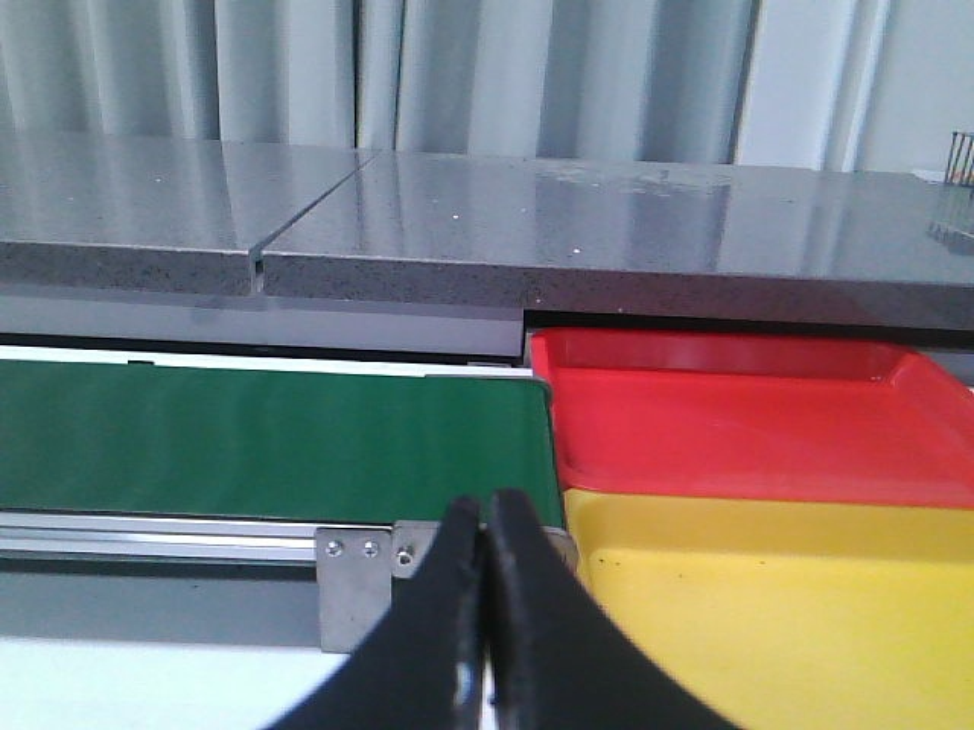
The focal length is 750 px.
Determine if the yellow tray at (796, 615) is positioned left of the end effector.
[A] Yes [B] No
[B] No
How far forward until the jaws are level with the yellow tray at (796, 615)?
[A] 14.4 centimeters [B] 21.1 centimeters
[B] 21.1 centimeters
